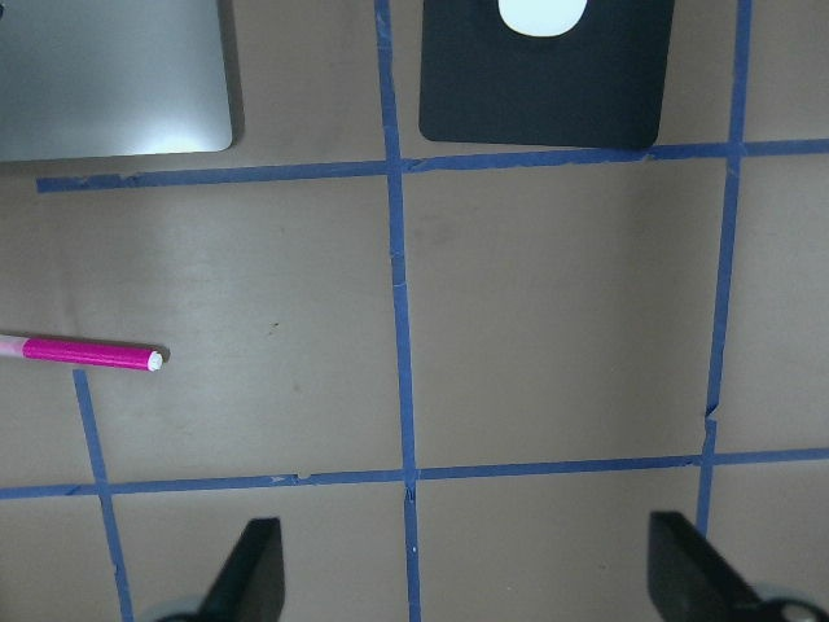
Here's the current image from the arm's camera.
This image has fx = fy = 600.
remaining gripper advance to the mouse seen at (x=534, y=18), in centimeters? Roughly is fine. 25cm.
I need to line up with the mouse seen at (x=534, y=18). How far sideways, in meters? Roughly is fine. 0.06m to the right.
